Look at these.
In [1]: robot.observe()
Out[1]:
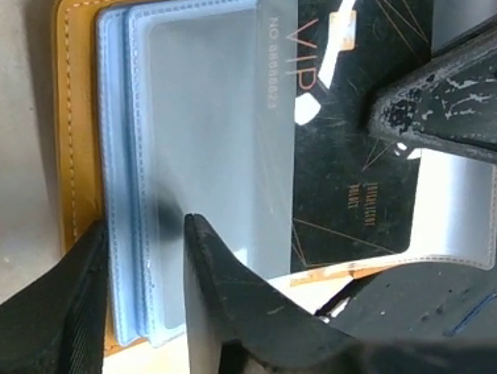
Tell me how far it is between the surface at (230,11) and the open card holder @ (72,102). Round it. Around 0.05 m.
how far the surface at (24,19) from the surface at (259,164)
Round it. My estimate is 0.08 m.
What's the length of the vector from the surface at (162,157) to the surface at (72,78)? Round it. That's roughly 0.03 m.
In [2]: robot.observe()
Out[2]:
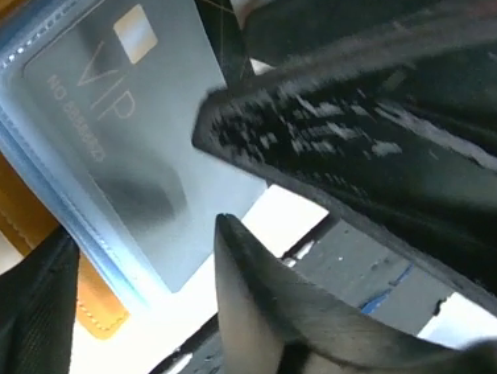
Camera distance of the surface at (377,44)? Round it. Roughly 0.10 m from the viewpoint.
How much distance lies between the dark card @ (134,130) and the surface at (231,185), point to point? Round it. Somewhere around 0.04 m.
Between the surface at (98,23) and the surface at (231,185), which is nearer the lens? The surface at (98,23), I think.
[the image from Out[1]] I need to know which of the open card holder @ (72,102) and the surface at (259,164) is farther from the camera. The surface at (259,164) is farther.
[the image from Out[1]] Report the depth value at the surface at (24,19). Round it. The depth is 0.12 m.
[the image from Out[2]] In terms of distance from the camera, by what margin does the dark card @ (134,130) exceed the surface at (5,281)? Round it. About 0.04 m.
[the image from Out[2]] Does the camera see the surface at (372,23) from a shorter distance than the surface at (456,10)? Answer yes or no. No
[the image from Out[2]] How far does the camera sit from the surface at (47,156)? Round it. The surface at (47,156) sits about 0.12 m away.
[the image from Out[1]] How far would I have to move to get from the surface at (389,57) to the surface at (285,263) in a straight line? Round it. Close to 0.07 m.
